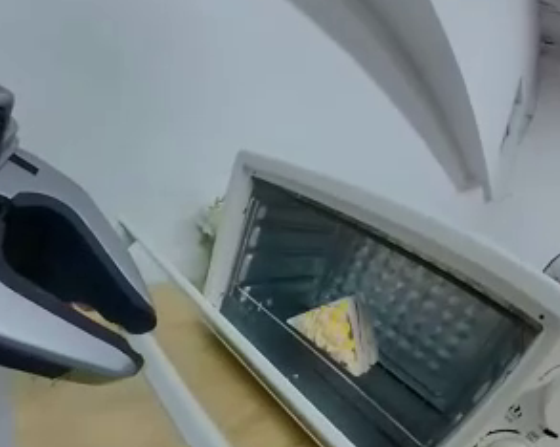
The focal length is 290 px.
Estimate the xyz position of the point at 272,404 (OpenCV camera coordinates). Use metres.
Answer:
(-0.003, 0.228, 0.322)

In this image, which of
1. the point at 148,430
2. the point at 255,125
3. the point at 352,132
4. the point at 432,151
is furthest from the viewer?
the point at 432,151

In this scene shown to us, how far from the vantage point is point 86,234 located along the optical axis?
125 millimetres

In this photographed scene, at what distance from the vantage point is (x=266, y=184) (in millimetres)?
350

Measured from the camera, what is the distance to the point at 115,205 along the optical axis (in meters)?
0.432

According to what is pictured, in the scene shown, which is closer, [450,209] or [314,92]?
[314,92]

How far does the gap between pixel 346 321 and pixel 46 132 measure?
44.8cm

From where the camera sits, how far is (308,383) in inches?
12.18

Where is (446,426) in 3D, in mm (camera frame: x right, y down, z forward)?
(158, 165, 203)

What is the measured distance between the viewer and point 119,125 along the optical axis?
40.3 cm

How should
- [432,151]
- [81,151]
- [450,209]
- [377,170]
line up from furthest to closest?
[450,209], [432,151], [377,170], [81,151]

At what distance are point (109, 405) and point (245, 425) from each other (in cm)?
16.1

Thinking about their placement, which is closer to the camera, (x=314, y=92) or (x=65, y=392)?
(x=65, y=392)

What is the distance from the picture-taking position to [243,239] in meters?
0.385

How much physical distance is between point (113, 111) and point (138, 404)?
405 mm

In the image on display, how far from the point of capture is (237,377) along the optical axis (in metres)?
0.351

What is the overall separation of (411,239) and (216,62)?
434mm

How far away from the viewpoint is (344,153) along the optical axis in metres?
0.841

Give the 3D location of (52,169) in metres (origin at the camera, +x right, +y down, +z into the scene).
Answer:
(-0.113, -0.036, 0.126)

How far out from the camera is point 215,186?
1.862 ft

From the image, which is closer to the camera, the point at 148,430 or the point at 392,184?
the point at 148,430

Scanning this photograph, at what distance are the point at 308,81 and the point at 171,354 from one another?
61.2 centimetres

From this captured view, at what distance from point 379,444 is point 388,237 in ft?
0.679
